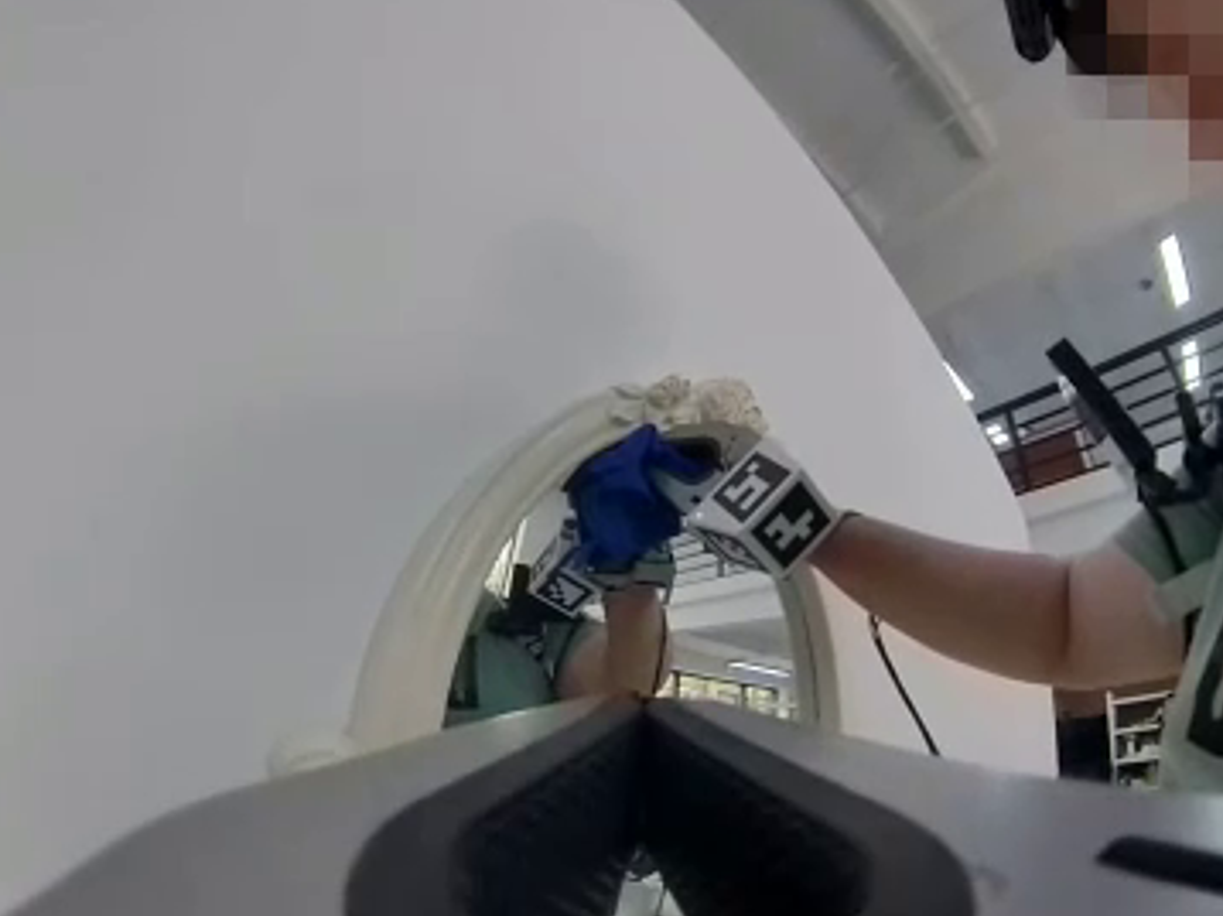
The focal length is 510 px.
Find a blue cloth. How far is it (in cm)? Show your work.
Location: (623, 514)
Opposite edges: (578, 534), (690, 457)
Apparent size = √((690 − 578)² + (534 − 457)²) = 136 px
Real size ≈ 12.8 cm
Depth = focal length × real size ÷ apparent size = 510 × 12.8 ÷ 136 = 48.0 cm
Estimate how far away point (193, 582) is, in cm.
25.2
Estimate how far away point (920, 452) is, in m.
1.074
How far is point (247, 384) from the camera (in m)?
0.310
